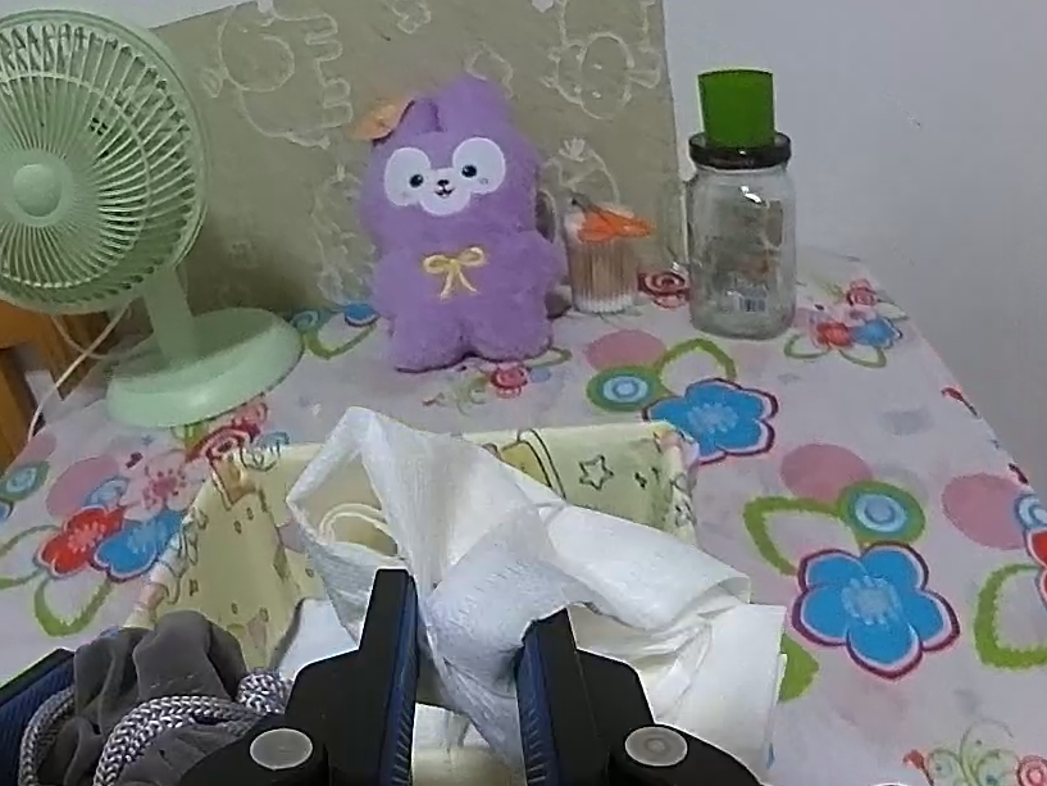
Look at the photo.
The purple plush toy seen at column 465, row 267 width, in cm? 12.0
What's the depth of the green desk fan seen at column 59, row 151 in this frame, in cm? 42.0
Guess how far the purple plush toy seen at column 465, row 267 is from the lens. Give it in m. 0.544
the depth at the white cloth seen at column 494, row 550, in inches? 4.8
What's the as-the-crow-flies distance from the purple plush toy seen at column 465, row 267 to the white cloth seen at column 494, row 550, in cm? 43.7
